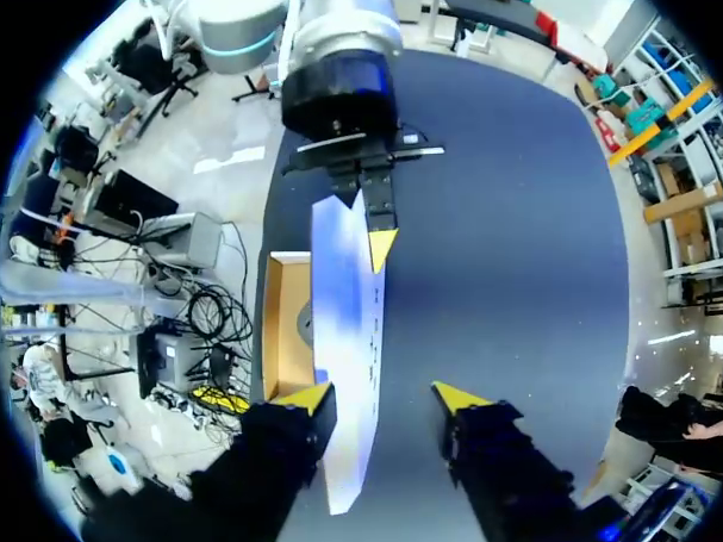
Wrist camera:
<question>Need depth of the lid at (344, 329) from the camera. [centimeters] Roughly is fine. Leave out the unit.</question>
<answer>15</answer>
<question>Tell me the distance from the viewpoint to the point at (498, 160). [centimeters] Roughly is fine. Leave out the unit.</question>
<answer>34</answer>
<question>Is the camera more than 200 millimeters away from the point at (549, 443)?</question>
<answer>Yes.</answer>
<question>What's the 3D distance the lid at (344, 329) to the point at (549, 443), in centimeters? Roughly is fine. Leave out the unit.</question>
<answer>43</answer>
